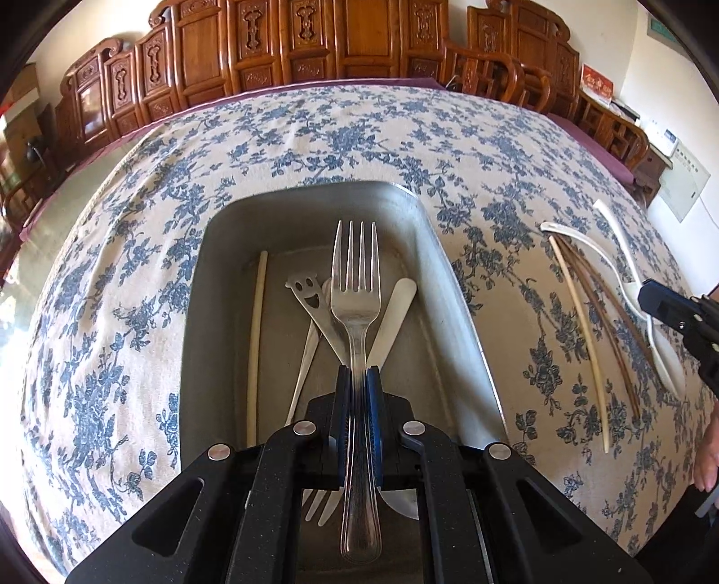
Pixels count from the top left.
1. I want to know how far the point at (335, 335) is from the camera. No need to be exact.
0.15 metres
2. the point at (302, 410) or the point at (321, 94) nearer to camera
the point at (302, 410)
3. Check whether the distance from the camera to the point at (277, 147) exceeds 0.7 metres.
no
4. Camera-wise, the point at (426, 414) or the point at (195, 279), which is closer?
the point at (195, 279)
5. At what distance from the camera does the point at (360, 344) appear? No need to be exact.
0.13 metres
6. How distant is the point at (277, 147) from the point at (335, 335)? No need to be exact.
0.26 metres
